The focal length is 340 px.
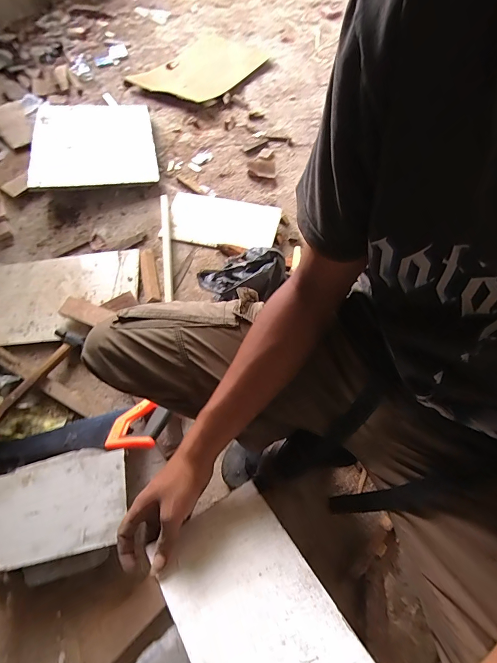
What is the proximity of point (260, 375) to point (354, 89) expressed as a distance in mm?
292

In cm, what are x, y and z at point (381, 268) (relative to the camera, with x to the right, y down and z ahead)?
(12.0, -5.7, 30.8)

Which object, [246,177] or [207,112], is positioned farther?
[207,112]

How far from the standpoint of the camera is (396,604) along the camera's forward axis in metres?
0.59

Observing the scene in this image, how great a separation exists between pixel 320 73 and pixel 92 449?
5.645ft

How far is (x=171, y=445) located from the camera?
69.9 centimetres

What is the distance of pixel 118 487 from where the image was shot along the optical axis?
610mm

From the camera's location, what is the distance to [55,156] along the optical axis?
3.528 ft

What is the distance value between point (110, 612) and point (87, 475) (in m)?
0.23

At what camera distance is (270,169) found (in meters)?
1.18

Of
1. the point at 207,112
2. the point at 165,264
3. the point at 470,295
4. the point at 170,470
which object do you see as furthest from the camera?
the point at 207,112

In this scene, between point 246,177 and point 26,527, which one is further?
point 246,177

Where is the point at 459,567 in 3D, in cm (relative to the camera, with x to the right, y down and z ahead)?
(22.2, 24.9, 35.8)

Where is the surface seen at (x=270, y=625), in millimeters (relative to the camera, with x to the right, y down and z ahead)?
(23, 306, 353)

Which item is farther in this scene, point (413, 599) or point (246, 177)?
point (246, 177)

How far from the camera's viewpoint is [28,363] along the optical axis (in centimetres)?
79.7

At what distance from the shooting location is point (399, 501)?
39.6 cm

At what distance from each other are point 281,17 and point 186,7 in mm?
508

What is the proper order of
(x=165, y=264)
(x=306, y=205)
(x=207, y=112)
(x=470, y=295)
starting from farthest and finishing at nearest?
(x=207, y=112)
(x=165, y=264)
(x=306, y=205)
(x=470, y=295)

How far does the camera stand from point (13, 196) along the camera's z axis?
106.6 centimetres

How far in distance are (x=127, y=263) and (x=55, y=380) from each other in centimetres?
35.5

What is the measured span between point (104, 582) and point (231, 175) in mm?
1157

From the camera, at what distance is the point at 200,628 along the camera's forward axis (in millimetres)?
349
